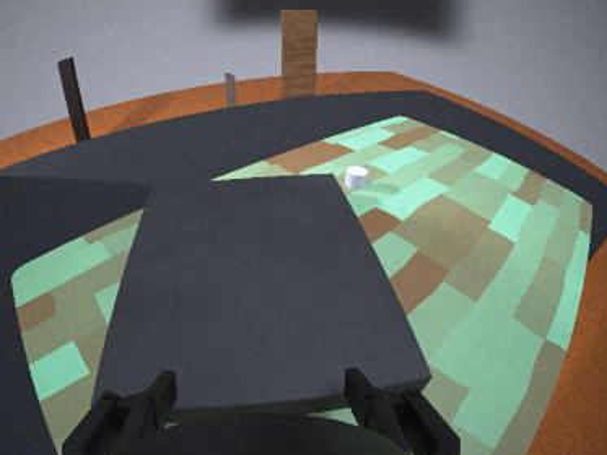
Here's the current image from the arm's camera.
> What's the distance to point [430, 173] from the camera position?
~16.2 inches.
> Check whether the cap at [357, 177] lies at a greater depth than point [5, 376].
Yes.
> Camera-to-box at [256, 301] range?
~8.0 inches.
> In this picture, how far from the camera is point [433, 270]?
~10.4 inches.
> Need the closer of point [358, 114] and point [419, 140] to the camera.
Point [419, 140].
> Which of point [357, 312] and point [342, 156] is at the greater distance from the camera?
Point [342, 156].
